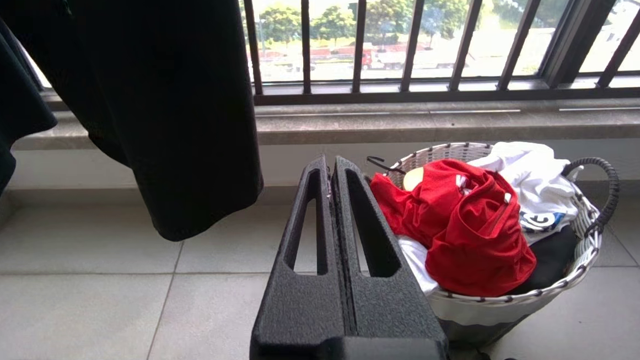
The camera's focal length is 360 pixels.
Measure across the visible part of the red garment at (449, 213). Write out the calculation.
Actual size ~ 21.4 cm
Edge pixels: (434, 161), (474, 296)
Size in pixels = sqrt((474 - 434)**2 + (296 - 161)**2) = 141 px
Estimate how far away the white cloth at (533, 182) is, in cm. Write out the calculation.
Actual size ~ 19.6 cm
Edge pixels: (504, 142), (565, 225)
Size in pixels = sqrt((565 - 504)**2 + (225 - 142)**2) = 103 px
Depth = focal length * actual size / size in pixels = 360 * 19.6 / 103 = 68.5 cm
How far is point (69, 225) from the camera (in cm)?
108.2
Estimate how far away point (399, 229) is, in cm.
57.9
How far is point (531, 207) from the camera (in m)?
0.620
